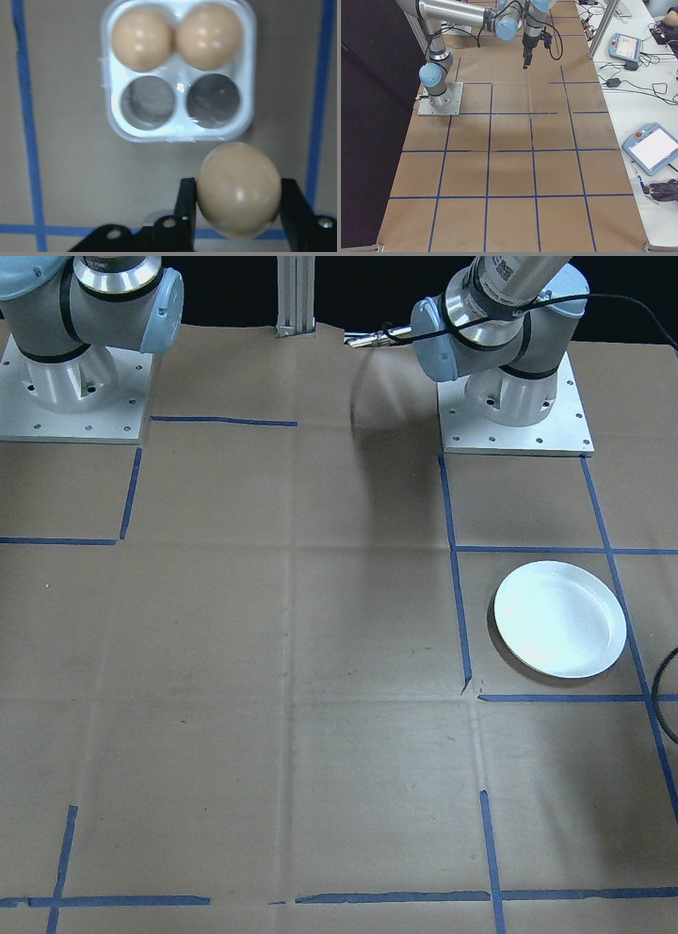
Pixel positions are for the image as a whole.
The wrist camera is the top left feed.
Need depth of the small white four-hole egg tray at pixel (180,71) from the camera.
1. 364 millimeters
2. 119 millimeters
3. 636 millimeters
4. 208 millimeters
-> 4.
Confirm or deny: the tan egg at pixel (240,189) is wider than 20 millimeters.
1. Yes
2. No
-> 1.
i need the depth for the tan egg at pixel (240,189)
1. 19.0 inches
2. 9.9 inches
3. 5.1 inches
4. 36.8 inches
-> 3.
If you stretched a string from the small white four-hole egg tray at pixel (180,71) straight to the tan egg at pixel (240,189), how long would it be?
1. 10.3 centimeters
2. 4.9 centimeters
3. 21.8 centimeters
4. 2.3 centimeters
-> 1.
